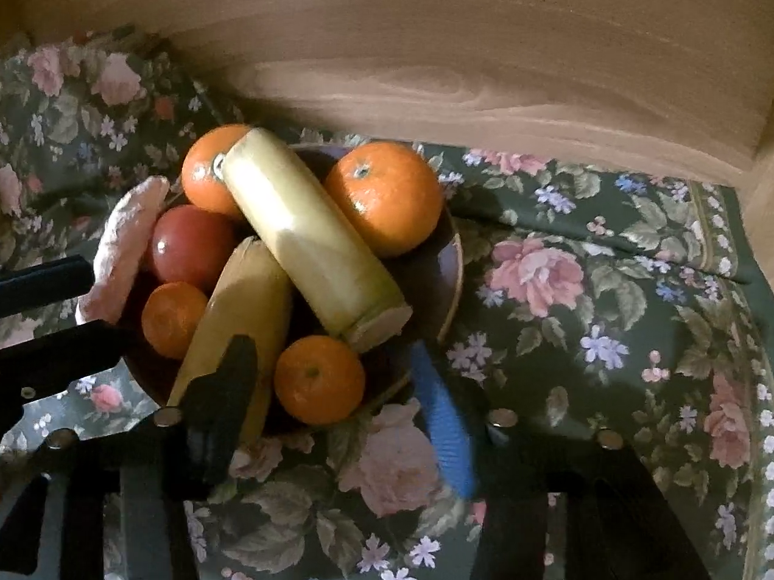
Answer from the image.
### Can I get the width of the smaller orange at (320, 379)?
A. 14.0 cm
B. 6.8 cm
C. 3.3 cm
C. 3.3 cm

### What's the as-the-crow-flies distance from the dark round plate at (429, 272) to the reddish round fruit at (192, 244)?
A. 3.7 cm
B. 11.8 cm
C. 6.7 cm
B. 11.8 cm

